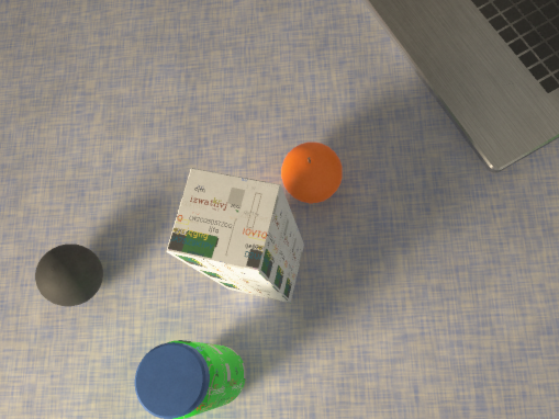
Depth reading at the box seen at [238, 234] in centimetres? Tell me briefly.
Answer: 36.0 centimeters from the camera.
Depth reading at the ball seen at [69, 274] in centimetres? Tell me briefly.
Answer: 51.3 centimeters from the camera.
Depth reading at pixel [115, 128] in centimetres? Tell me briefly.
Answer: 62.7 centimeters from the camera.
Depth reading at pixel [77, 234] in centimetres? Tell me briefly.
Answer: 59.3 centimeters from the camera.
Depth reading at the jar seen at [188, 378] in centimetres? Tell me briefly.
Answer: 38.1 centimeters from the camera.
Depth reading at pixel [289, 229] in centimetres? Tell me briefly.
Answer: 43.9 centimeters from the camera.
